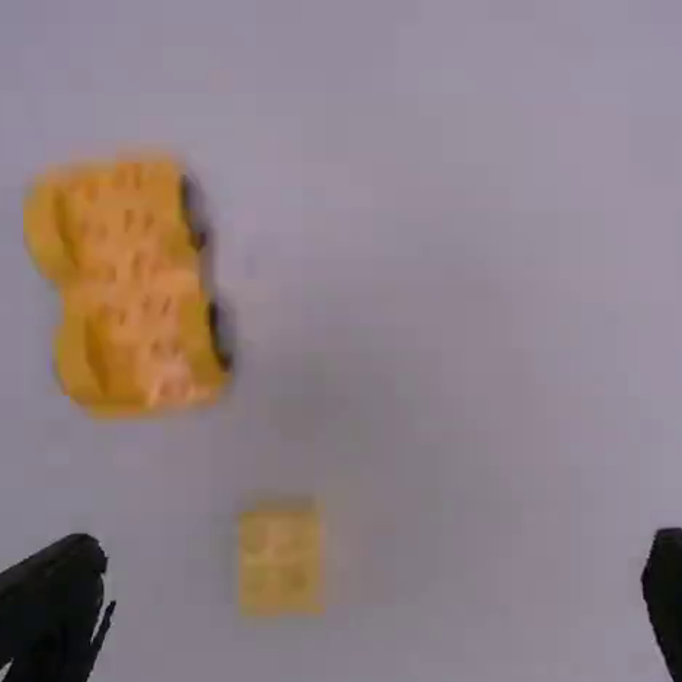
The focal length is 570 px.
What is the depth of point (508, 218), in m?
0.236
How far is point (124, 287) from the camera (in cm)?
19.5
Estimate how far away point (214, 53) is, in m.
0.218
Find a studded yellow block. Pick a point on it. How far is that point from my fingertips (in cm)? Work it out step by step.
Where the fingertips would meet: pixel (378, 564), depth ~ 9.5 cm
Studded yellow block: pixel (279, 575), depth ~ 22.0 cm
Forward = object depth - fingertip depth = 22.0 - 9.5 = 12.5 cm
Right of the fingertips ~ -3.7 cm
Down from the fingertips ~ 5.0 cm
Distance = sqrt(forward**2 + right**2 + down**2) = sqrt(12.5**2 + (-3.7)**2 + 5.0**2) = 14.0 cm
